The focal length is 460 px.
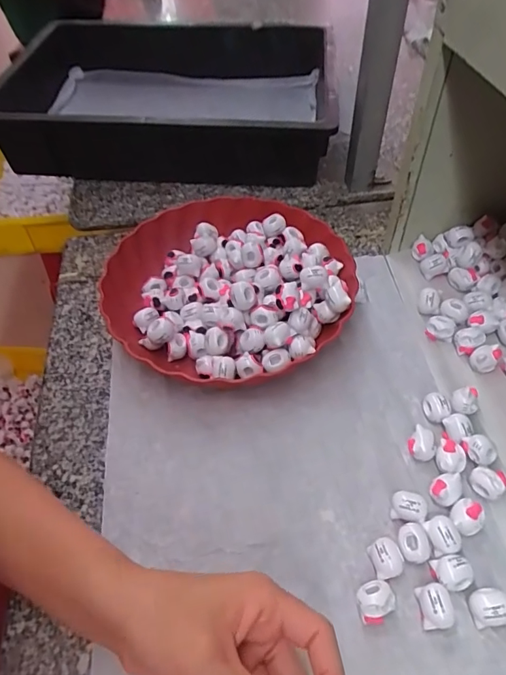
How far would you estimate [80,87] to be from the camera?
2.673 ft

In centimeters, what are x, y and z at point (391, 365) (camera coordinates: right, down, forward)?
(13.1, 2.7, 44.2)

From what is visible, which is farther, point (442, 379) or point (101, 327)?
point (101, 327)

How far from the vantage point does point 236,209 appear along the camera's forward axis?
0.532 m

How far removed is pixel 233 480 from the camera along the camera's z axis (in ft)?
1.204

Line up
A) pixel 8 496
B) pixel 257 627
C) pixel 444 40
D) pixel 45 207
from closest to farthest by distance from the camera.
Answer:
pixel 257 627 < pixel 8 496 < pixel 444 40 < pixel 45 207

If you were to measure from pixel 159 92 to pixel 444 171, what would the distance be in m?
0.593

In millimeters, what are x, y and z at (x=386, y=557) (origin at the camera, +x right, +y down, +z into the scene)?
(91, 151, 319)

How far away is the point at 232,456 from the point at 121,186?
1.359 feet

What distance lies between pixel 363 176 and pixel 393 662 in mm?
512

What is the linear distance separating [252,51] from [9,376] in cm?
95.8

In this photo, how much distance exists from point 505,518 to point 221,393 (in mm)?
246

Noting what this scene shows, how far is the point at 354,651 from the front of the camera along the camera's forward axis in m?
0.303

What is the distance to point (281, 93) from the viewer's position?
80.3 centimetres

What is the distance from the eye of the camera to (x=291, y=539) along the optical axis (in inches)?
13.63

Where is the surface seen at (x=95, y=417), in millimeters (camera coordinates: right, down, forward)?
(-142, 72, 418)

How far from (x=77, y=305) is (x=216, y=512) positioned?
0.276 metres

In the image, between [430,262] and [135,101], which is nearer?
[430,262]

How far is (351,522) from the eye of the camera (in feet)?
1.161

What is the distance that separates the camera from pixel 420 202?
46.6 centimetres

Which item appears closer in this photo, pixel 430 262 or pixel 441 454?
pixel 441 454

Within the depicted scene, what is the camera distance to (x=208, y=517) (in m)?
0.353

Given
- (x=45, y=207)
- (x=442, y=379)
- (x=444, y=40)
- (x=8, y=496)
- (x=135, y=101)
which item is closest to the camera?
(x=8, y=496)
